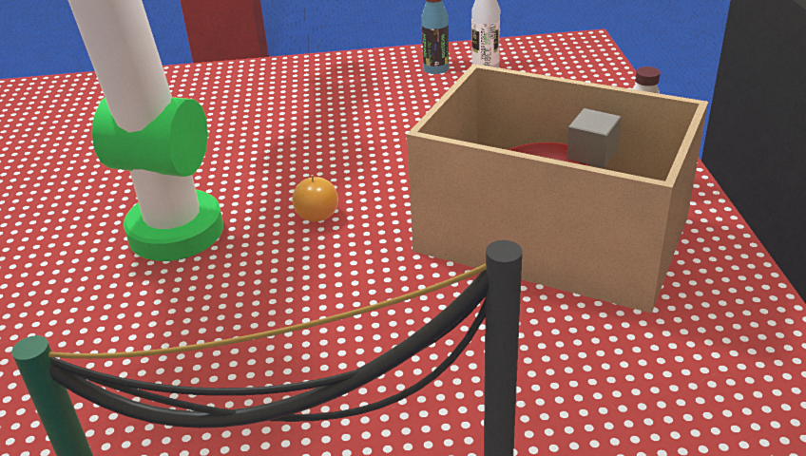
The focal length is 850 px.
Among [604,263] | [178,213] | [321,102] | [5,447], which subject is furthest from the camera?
[321,102]

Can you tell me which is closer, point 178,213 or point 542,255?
point 542,255

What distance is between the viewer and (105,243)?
112.4 cm

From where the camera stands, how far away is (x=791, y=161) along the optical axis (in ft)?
4.732

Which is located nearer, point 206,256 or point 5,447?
point 5,447

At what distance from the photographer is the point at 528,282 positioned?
40.04 inches

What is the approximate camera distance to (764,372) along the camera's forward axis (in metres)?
0.881

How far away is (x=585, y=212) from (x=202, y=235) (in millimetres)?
480

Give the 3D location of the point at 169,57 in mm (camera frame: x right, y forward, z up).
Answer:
(-944, 3442, 690)

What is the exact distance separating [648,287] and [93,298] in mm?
654

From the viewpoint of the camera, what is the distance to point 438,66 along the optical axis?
1.480 metres

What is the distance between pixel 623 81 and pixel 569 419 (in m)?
0.761

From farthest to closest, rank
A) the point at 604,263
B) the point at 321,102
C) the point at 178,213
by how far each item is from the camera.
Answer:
the point at 321,102
the point at 178,213
the point at 604,263

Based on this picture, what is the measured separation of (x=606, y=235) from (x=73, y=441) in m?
0.572

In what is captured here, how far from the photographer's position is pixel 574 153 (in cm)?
102.8

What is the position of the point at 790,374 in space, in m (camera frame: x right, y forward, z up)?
(0.399, 0.877, -0.151)

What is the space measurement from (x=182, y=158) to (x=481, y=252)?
1.235 feet

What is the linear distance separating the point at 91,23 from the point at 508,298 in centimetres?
58.1

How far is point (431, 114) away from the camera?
3.327 ft

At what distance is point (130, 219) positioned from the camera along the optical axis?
110.4 cm

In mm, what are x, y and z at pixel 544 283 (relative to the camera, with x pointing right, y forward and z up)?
(168, 1010, -66)

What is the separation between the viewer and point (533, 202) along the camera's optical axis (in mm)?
951
